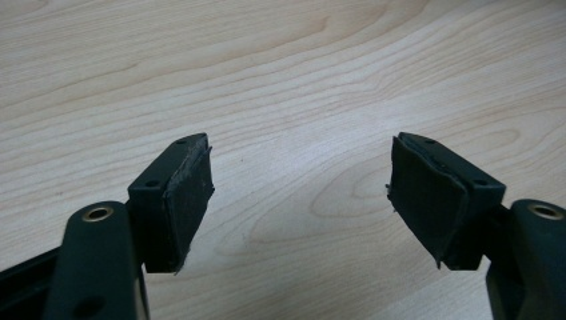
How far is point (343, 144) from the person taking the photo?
15.1 centimetres

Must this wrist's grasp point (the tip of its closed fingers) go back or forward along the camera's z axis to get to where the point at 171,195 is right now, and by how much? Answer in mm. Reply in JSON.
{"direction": "back", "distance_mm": 36}

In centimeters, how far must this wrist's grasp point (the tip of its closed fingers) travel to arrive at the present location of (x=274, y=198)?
3.6

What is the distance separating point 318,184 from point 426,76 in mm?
105

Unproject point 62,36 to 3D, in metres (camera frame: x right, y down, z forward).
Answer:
(-0.147, -0.082, 0.191)

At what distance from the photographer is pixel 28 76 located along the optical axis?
17.1cm

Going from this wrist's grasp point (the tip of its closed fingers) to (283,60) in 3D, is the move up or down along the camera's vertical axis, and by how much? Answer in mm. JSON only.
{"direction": "up", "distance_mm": 59}

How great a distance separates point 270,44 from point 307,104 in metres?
0.057

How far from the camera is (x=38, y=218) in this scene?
12.7 centimetres

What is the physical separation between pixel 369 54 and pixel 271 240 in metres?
0.137

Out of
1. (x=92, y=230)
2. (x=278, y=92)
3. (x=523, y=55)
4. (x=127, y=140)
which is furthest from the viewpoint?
(x=523, y=55)

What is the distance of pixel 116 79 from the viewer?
6.77 inches

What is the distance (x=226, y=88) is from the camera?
17.0 cm

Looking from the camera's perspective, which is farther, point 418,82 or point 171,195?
point 418,82

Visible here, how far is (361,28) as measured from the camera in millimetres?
203

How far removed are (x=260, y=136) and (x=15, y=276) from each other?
109 mm

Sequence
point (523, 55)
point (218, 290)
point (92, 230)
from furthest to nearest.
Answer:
point (523, 55)
point (218, 290)
point (92, 230)

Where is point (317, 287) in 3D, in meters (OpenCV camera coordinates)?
(0.013, 0.051, 0.115)

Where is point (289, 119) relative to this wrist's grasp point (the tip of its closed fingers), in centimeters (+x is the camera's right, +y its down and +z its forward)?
(-0.2, -1.8, 5.2)

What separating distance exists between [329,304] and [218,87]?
0.419 ft

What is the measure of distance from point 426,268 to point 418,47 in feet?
0.480

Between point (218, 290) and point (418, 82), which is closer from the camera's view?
point (218, 290)

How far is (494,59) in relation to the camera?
0.190 metres

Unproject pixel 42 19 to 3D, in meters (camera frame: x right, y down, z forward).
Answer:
(-0.167, -0.098, 0.200)

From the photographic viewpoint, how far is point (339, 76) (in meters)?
0.178

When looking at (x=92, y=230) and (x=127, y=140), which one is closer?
(x=92, y=230)

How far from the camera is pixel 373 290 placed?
0.115 meters
